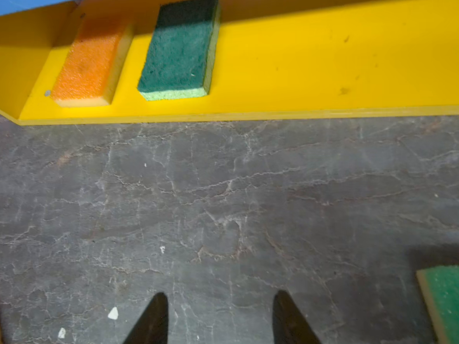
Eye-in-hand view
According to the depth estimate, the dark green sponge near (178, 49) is 26.5 centimetres from the camera.
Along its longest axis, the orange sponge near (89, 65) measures 11.2 centimetres.
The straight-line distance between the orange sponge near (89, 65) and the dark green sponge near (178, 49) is 10.7 centimetres.
